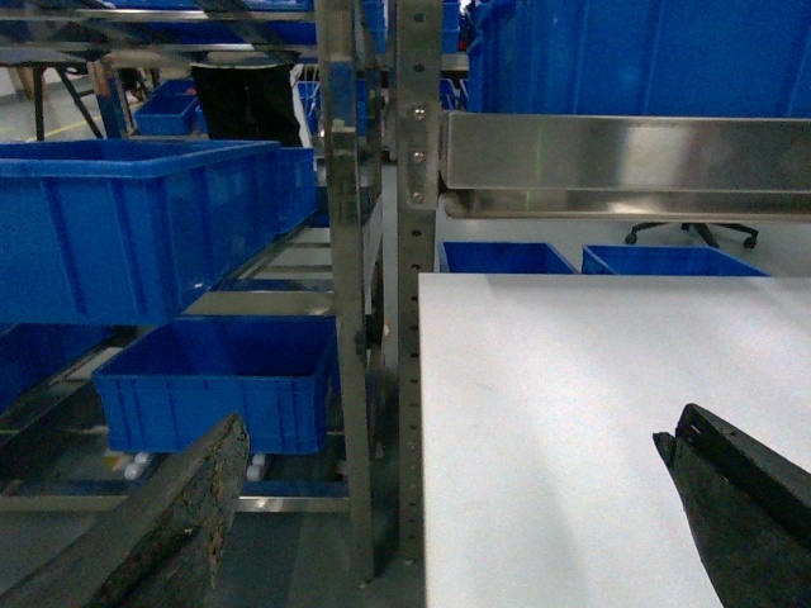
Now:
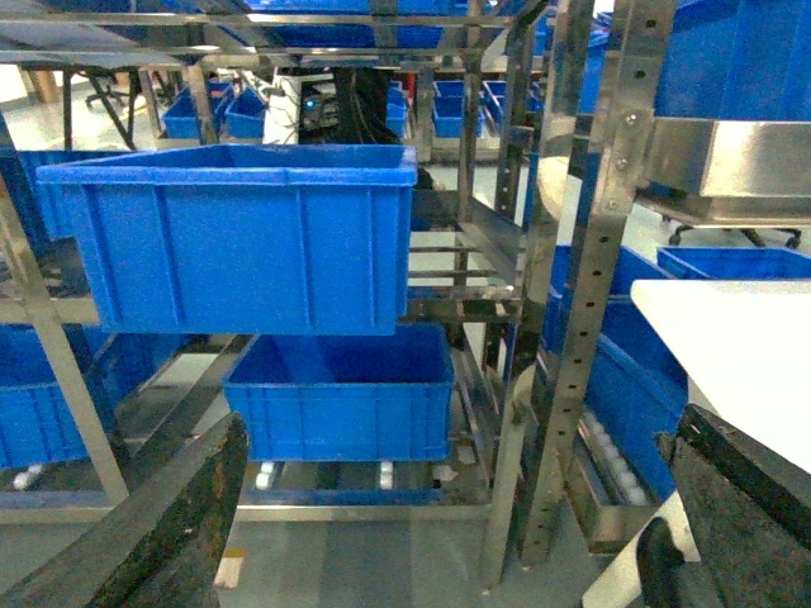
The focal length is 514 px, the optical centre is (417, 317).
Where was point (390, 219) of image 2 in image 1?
[141, 210]
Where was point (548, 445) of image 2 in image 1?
[403, 439]
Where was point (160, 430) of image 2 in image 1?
[41, 419]
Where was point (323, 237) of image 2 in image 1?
[75, 228]
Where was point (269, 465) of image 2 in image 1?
[143, 456]
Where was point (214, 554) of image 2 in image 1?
on the gripper
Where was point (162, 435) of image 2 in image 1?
[44, 424]
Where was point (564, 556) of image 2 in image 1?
hidden
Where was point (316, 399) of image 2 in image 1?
[184, 391]
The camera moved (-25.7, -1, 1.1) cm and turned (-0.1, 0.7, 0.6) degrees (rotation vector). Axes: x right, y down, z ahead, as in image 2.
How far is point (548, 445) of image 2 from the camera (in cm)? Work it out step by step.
Same point in image 1: (403, 439)
Lens distortion: small
Corrected for the turn = (403, 439) rotated by (0.1, -0.7, -0.6) degrees = (398, 438)
Shift in x = 398 - 548 = -150 px
Pixels from centre = 398 - 417 = -19 px
Depth = (focal length * move right - pixels from centre * move ahead) / shift = (514 * (-25.7) - (-19) * 1.1) / (-150) = (-13209.8 - (-20.9)) / (-150) = -13188.9 / (-150) = 87.9 cm
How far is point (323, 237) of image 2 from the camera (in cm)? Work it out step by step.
Same point in image 1: (75, 228)
Lens distortion: small
Corrected for the turn = (75, 228) rotated by (0.1, -0.7, -0.6) degrees = (65, 230)
Shift in x = 65 - 323 = -258 px
Pixels from centre = 65 - 417 = -352 px
Depth = (focal length * move right - pixels from centre * move ahead) / shift = (514 * (-25.7) - (-352) * 1.1) / (-258) = (-13209.8 - (-387.2)) / (-258) = -12822.6 / (-258) = 49.7 cm
